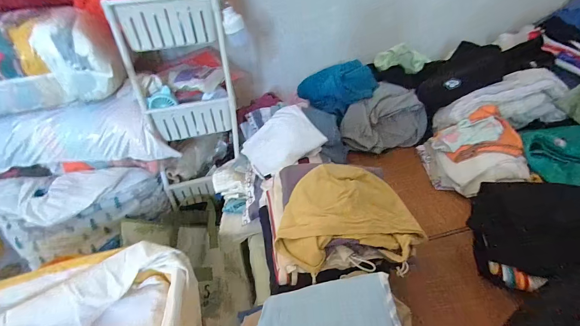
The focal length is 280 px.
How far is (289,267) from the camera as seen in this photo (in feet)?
1.788

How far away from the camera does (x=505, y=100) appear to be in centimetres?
94.3

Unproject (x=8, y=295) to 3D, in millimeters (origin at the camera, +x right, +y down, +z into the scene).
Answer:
(-572, 270, 576)

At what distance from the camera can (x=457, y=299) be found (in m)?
0.682

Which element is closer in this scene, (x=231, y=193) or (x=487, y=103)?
(x=231, y=193)

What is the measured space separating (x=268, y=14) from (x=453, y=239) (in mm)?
1110

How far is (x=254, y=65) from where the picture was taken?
1.288m

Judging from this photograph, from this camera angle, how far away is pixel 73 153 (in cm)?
85.5

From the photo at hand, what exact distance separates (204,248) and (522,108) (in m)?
1.247

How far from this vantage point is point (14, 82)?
28.85 inches

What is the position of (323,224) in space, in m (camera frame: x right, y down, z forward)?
(0.061, 0.114, 0.526)

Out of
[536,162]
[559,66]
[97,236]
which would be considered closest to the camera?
[536,162]

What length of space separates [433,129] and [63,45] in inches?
46.95

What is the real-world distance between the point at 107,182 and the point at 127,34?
427mm

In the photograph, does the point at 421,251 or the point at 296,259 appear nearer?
the point at 296,259

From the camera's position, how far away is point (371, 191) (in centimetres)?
62.4

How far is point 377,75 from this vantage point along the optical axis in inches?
45.47

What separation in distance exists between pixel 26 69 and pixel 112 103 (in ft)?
0.632

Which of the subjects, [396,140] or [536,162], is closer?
[536,162]

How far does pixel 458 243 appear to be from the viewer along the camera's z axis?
2.326 feet

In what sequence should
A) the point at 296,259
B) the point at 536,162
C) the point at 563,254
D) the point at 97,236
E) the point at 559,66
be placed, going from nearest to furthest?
1. the point at 296,259
2. the point at 563,254
3. the point at 536,162
4. the point at 97,236
5. the point at 559,66

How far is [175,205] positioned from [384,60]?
0.964 metres

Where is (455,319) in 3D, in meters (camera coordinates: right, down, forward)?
(0.392, 0.371, 0.672)
